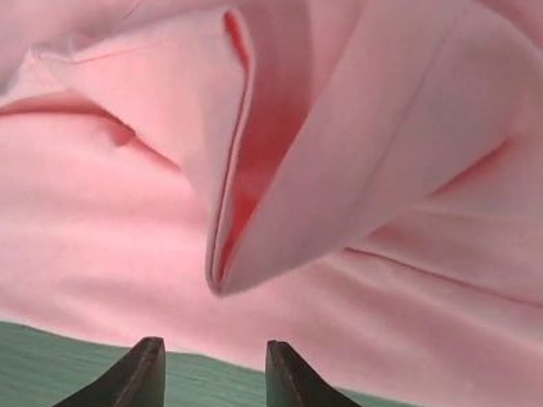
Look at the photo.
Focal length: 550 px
Question: Lateral offset, tool tip to the pink cloth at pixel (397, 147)? Roughly is fine. Say it as you would aloud.
Answer: Right: two inches

